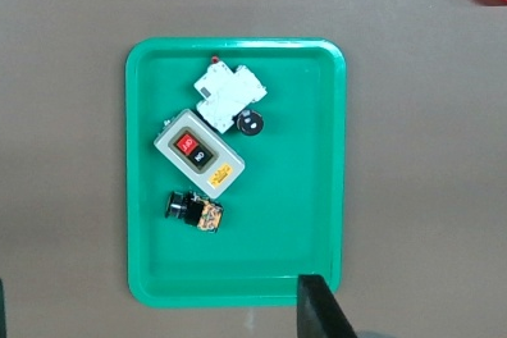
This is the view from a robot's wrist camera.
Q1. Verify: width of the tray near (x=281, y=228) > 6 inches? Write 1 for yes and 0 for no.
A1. 1

